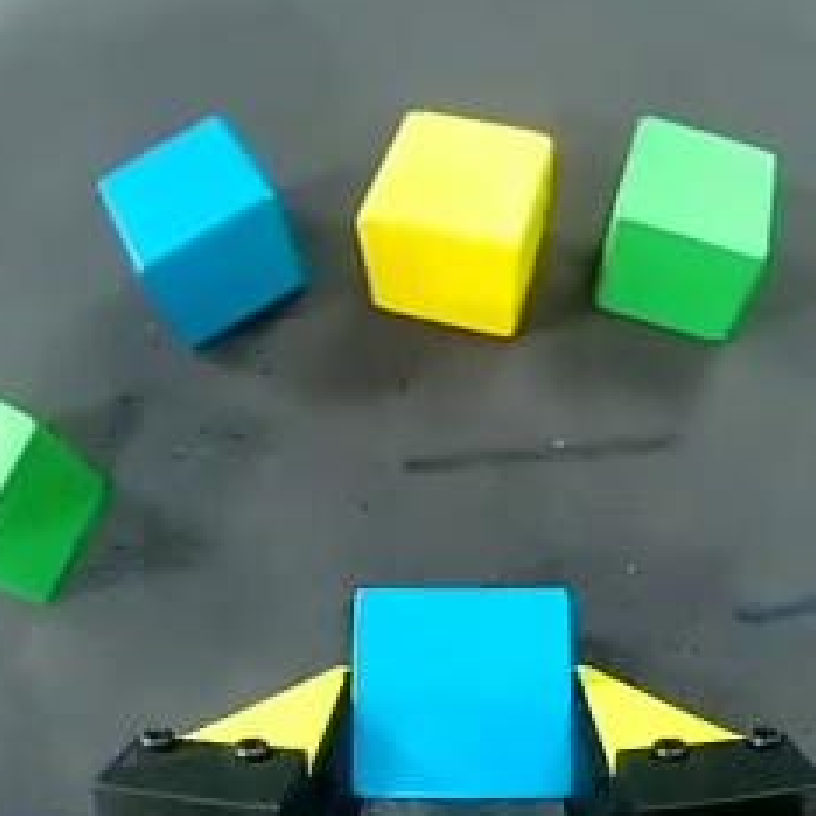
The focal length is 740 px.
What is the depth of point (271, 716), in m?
0.089
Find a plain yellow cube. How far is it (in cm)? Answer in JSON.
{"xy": [453, 208], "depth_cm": 12.8}
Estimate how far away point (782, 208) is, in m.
0.167
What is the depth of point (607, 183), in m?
0.169
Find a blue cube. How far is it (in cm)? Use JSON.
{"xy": [460, 670], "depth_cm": 9.2}
